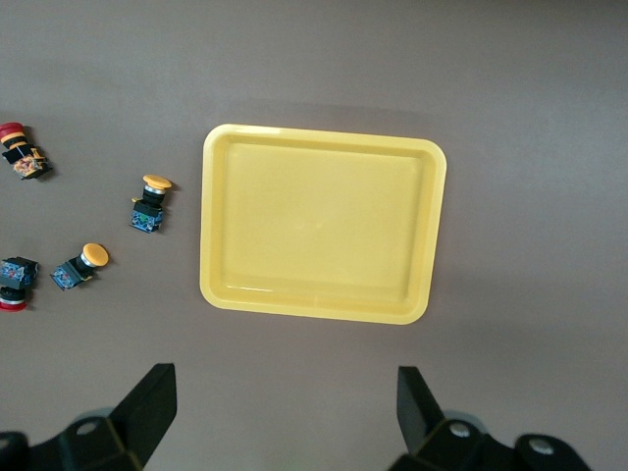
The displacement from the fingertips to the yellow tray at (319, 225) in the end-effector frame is 2 cm to the right, 3 cm up and 41 cm forward.
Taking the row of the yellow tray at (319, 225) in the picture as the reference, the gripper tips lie below it.
